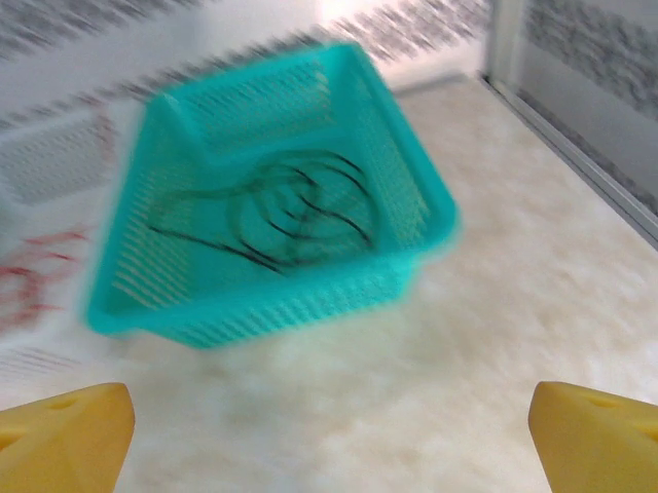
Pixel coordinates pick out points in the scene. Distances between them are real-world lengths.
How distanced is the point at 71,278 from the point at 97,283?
196 millimetres

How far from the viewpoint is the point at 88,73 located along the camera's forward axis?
515mm

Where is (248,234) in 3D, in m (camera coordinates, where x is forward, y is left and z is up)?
(0.434, 0.087, 0.017)

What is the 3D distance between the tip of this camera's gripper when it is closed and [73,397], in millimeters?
54

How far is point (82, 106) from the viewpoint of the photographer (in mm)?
541

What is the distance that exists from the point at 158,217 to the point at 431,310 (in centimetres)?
26.4

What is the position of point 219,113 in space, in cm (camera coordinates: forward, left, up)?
(50.6, 13.8, 17.3)

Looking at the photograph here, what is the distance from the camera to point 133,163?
0.382 meters

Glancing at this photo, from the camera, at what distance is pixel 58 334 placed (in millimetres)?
388

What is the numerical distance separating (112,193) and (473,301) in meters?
0.329

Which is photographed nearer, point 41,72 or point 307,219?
point 307,219

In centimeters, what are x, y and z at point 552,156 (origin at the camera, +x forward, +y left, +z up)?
(43.5, -24.2, 10.2)

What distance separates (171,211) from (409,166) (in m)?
0.244

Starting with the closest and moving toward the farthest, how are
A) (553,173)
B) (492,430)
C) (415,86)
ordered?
1. (492,430)
2. (553,173)
3. (415,86)

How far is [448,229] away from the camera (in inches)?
9.96

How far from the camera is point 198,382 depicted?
1.098ft

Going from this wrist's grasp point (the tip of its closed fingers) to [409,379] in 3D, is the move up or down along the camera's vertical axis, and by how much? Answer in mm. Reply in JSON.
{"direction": "down", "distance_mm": 61}

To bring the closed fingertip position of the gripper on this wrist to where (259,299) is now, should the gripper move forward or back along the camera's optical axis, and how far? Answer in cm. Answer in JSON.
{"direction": "forward", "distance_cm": 15.8}

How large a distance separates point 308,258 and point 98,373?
217 millimetres

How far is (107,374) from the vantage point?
1.172 feet

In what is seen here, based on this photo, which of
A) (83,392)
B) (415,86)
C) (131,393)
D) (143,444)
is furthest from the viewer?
(415,86)

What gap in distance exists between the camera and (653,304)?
0.305m

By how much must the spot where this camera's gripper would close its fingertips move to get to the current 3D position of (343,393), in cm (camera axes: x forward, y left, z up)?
(21.2, -1.0, -7.3)

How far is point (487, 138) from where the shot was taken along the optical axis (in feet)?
1.564

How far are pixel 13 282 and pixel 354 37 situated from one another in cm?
51.6

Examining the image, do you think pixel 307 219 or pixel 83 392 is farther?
pixel 307 219

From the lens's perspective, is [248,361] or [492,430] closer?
[492,430]
